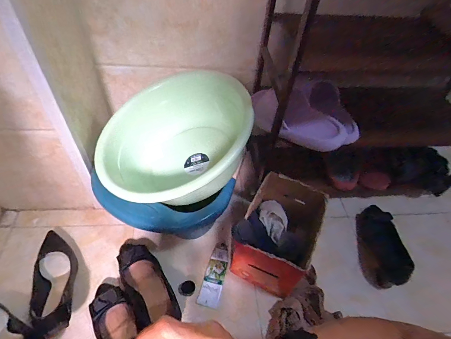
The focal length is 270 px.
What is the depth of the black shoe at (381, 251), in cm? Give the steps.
Opposite edges: (365, 207), (401, 285)
Physical size parallel to the image plane ≈ 22.3 cm
Apparent size = √((401 − 365)² + (285 − 207)²) = 86 px
Distance = focal length × physical size / apparent size = 270 × 22.3 / 86 = 70.0 cm
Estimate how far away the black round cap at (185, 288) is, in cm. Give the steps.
Opposite edges: (178, 288), (195, 288)
Physical size parallel to the image plane ≈ 3.9 cm
Apparent size = 195 − 178 = 17 px
Distance = focal length × physical size / apparent size = 270 × 3.9 / 17 = 61.9 cm
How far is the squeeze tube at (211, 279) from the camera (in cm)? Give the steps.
Opposite edges: (224, 243), (206, 306)
Physical size parallel to the image plane ≈ 15.6 cm
Apparent size = √((224 − 206)² + (306 − 243)²) = 66 px
Distance = focal length × physical size / apparent size = 270 × 15.6 / 66 = 63.8 cm
